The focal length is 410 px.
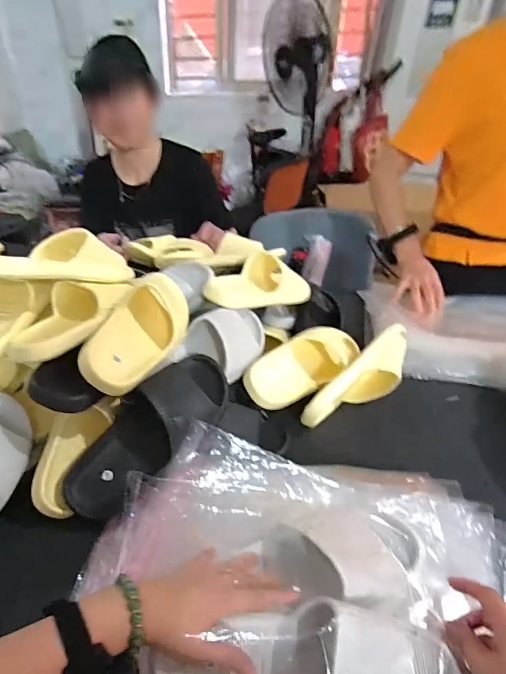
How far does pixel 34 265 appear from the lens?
54.0cm

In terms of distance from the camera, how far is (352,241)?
168.1 centimetres

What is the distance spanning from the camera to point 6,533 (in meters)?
0.466

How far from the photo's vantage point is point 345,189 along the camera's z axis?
231.0cm

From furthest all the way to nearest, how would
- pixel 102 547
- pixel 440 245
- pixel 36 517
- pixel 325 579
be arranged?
pixel 440 245, pixel 36 517, pixel 102 547, pixel 325 579

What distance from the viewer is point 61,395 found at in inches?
19.06

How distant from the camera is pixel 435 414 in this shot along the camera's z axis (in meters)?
0.728

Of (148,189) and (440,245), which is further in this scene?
(148,189)

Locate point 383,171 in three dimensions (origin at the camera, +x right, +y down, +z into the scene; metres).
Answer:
(0.281, -0.347, 1.087)

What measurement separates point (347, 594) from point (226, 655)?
13.4 cm

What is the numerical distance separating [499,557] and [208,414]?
0.396 metres

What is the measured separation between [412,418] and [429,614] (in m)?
0.342

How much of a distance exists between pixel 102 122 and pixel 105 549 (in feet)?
3.316

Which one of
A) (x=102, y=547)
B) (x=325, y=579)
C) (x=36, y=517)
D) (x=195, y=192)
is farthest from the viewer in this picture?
(x=195, y=192)

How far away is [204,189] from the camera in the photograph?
1263 mm

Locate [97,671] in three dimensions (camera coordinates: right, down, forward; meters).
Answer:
(-0.135, 0.292, 0.292)

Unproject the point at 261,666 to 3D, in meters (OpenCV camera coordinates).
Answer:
(0.009, 0.309, 0.333)

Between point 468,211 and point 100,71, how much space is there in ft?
2.821

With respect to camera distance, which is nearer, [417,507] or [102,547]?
[102,547]

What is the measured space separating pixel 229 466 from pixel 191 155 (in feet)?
3.195

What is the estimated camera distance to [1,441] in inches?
19.11

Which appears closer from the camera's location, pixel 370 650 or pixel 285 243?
pixel 370 650

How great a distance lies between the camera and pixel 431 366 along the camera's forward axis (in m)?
0.828
